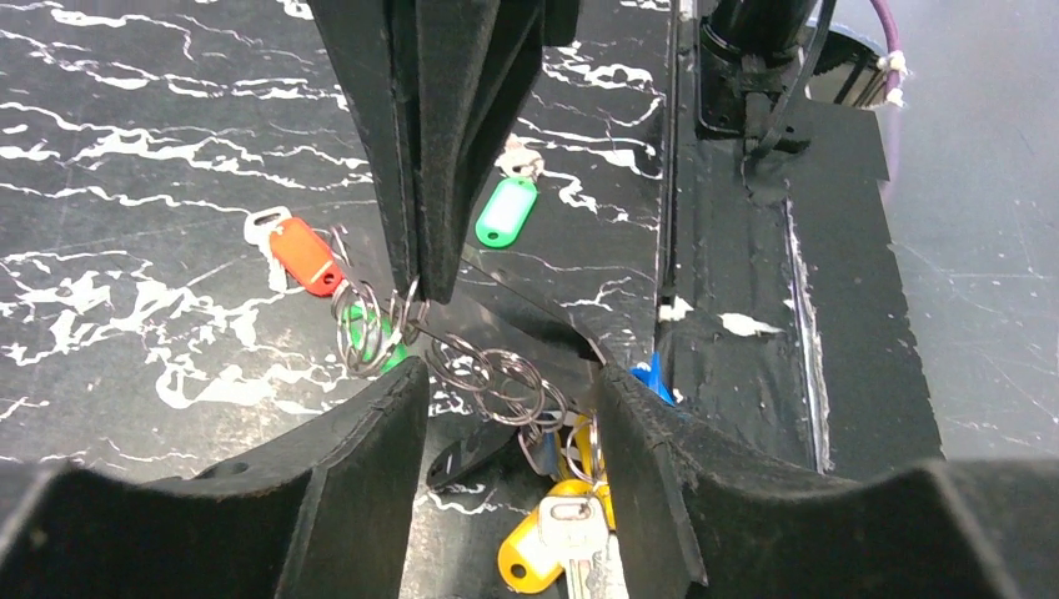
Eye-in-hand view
> To slide the red key tag seen at (302, 255) away from the black-tagged key seen at (476, 449), which way should I push it, left or right, from the camera's view? Format: JSON
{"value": "left"}
> If the red key tag seen at (302, 255) were pushed directly toward the centre of the photo, which way would it move in the image, left or right? Format: JSON
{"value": "right"}
> Suppose the wrist-camera picture is spun 180 degrees. Of the green tag seen at (497, 227) or the black-tagged key seen at (476, 449), which ends up closer to the image's top? Format: JSON
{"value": "the black-tagged key"}
